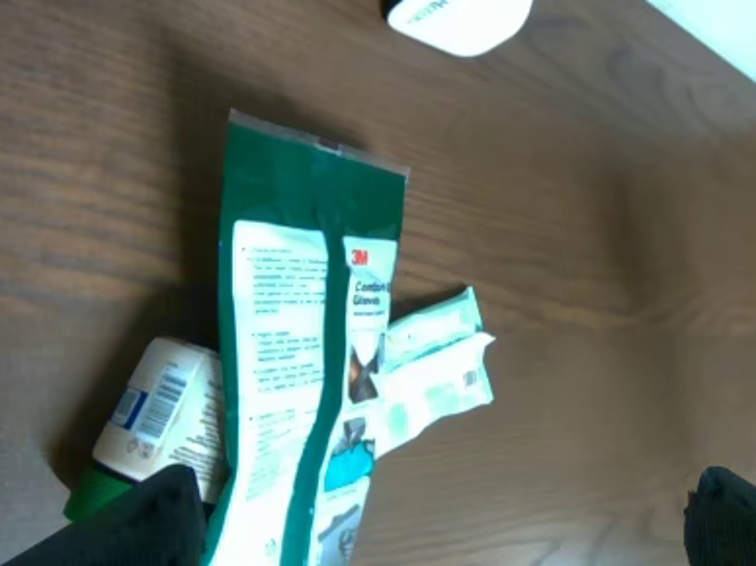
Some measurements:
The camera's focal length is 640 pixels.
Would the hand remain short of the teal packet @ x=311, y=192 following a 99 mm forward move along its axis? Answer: Yes.
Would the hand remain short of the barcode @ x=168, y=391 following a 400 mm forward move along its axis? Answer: No.
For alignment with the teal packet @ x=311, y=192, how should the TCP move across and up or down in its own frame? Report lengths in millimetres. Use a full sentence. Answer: Aligning the claw with the teal packet @ x=311, y=192 in the tool frame takes 60 mm left and 23 mm down.
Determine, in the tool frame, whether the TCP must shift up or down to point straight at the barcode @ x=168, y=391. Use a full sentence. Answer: For pointing at the barcode @ x=168, y=391, the required vertical shift in the gripper's own frame is down.
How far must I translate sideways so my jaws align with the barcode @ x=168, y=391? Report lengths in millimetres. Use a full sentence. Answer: Relative to the jaws, the side-to-side position of the barcode @ x=168, y=391 is 113 mm left.
